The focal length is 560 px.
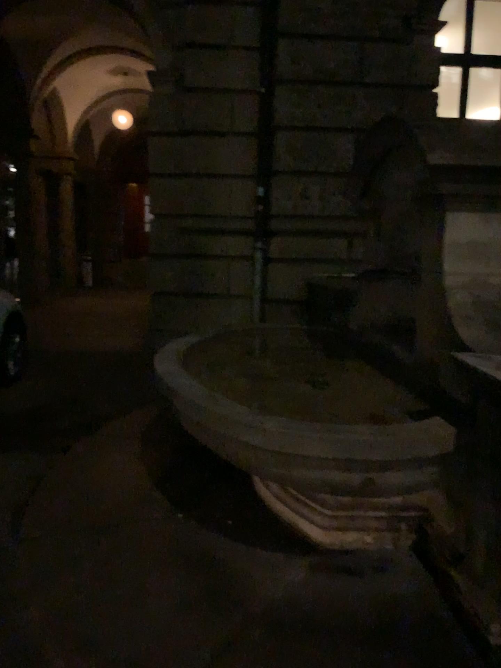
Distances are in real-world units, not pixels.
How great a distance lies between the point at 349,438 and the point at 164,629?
1036 mm

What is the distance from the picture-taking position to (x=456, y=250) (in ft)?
9.02

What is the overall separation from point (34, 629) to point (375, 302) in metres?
2.89

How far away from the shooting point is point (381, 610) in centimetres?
229

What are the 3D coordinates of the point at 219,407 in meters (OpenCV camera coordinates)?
(-0.13, 0.34, 2.39)

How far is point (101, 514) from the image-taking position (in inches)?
119

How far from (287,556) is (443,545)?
747 mm

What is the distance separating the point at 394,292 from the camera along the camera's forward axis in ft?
11.9

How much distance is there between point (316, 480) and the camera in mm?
2236

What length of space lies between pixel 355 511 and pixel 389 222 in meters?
1.95

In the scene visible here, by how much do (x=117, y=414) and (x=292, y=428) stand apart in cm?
294

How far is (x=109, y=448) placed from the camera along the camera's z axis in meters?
3.96

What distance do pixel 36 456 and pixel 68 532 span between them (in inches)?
44.3

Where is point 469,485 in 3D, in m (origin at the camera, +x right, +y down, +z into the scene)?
(0.93, 0.67, 2.38)

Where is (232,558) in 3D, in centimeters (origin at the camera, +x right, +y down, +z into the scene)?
(-8, 109, 264)

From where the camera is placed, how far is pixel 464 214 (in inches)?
106

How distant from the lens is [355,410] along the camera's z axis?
165 inches

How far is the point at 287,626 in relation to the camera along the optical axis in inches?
86.4
